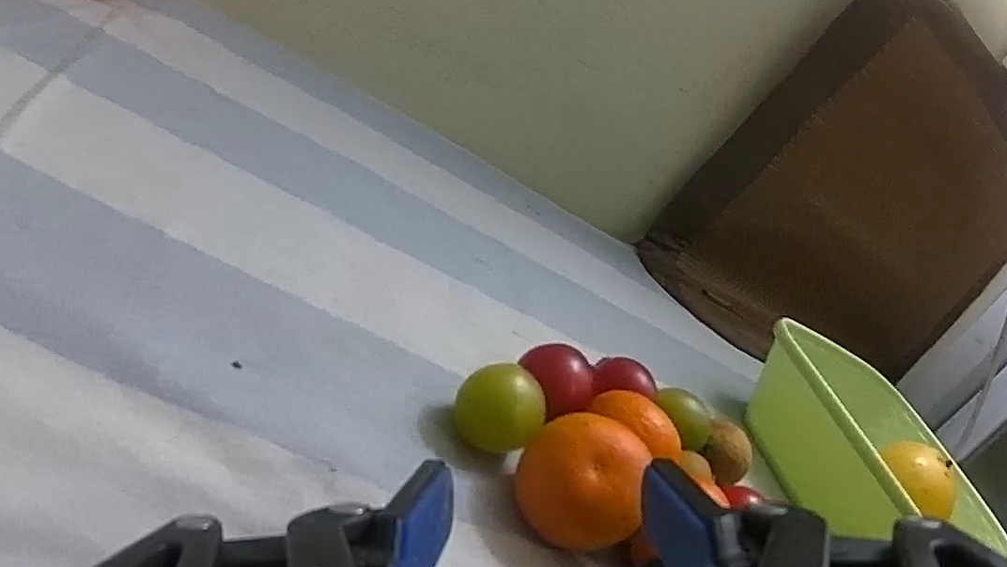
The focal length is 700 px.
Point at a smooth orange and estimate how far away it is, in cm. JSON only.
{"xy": [579, 475], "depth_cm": 19.0}
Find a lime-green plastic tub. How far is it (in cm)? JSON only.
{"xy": [824, 416], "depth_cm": 31.8}
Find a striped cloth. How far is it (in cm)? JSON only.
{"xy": [115, 267], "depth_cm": 16.3}
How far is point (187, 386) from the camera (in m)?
0.15
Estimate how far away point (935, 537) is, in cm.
8.8
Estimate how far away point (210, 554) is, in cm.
8.3
